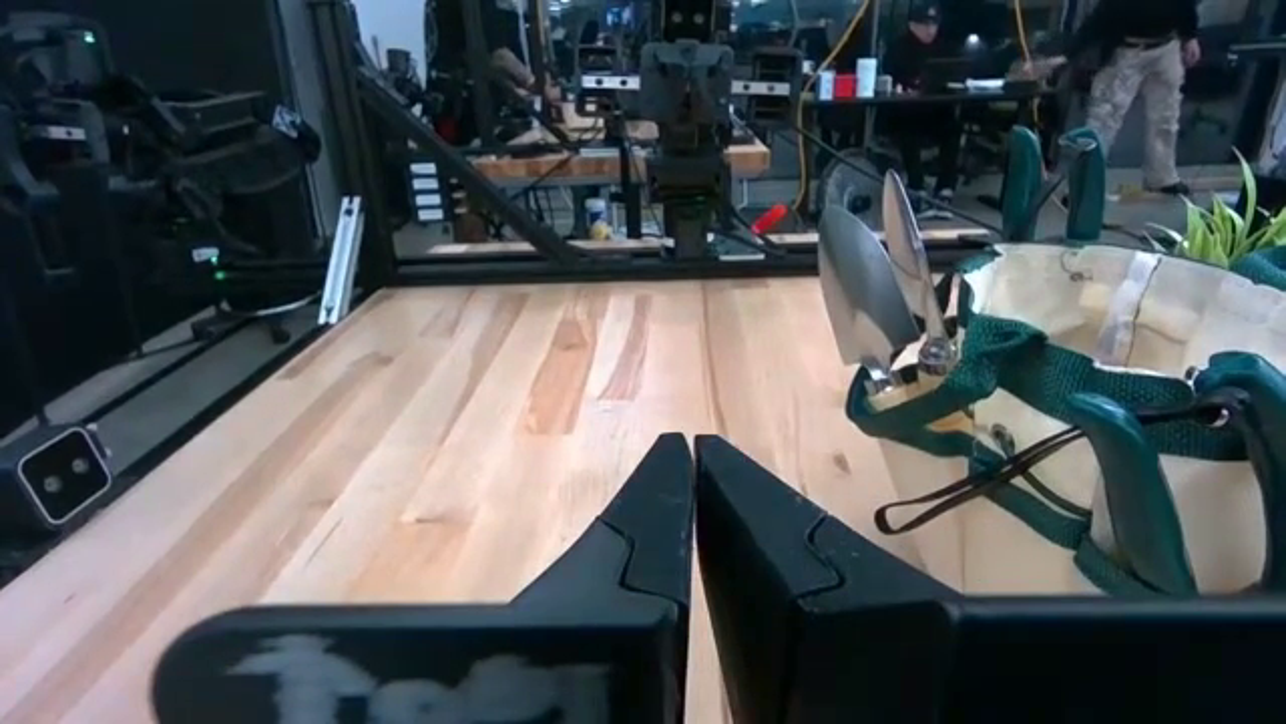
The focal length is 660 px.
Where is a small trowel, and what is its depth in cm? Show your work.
Pixel: (873, 322)
Endpoints: (826, 210), (889, 366)
Size in pixels = √((889 − 826)² + (366 − 210)²) = 168 px
Real size ≈ 7.2 cm
Depth = focal length × real size / size in pixels = 660 × 7.2 / 168 = 28.3 cm
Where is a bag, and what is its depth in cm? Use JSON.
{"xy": [1096, 322], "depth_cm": 31.1}
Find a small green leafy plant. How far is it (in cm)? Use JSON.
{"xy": [1220, 238], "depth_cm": 29.4}
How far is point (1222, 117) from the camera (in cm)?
410.9
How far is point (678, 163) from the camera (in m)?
0.676
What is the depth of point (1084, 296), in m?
0.316
